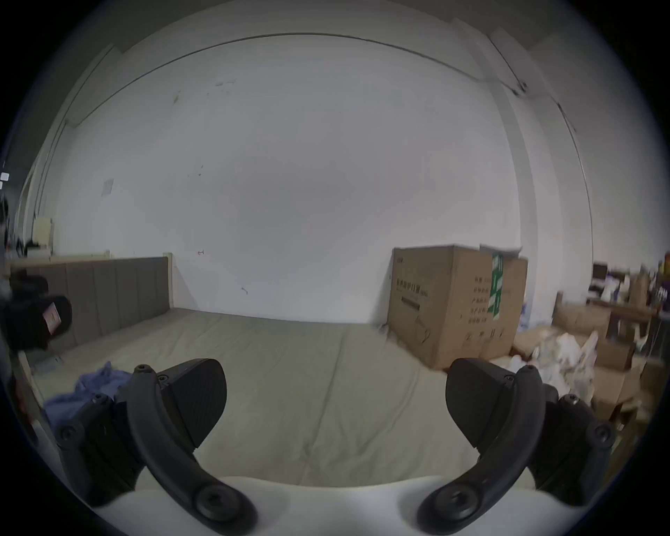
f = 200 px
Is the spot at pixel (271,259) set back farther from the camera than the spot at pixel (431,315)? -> Yes
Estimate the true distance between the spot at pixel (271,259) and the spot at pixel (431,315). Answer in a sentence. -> It comes to 926mm.
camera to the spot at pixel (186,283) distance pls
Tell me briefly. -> 1108mm.
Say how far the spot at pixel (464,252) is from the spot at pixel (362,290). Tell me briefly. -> About 704mm, straight-line.
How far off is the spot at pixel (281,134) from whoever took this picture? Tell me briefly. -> Around 1110mm.
